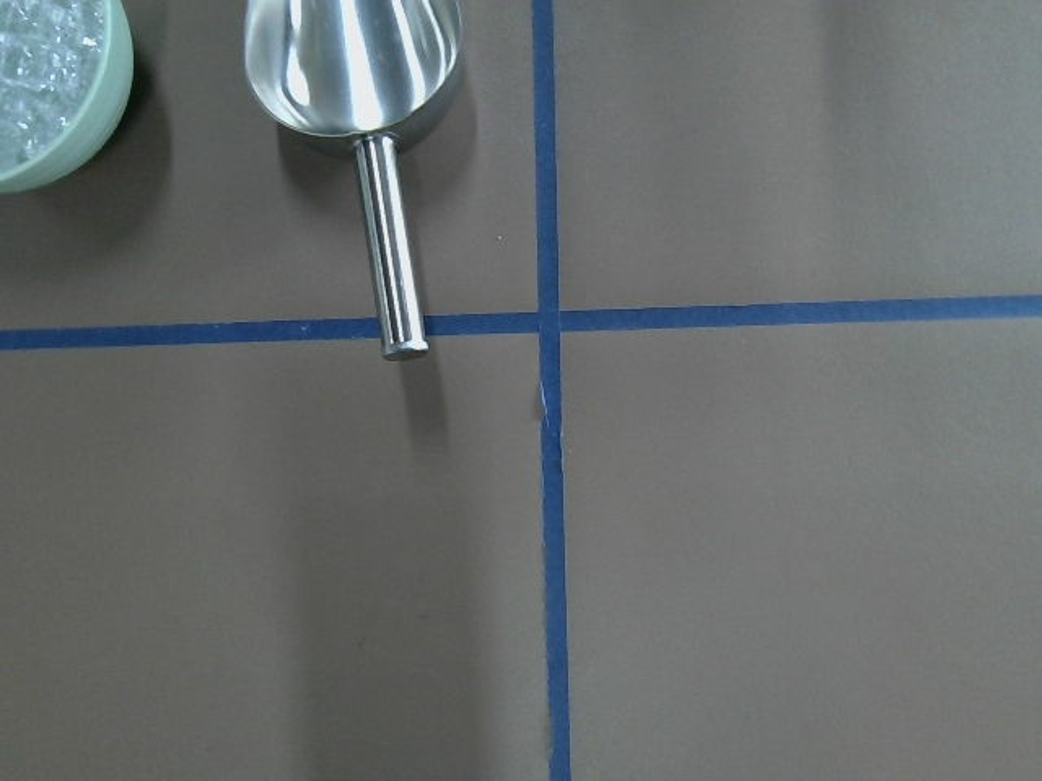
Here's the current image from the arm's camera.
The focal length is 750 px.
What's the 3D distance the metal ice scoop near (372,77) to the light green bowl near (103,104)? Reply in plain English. About 11.6 cm, straight-line.
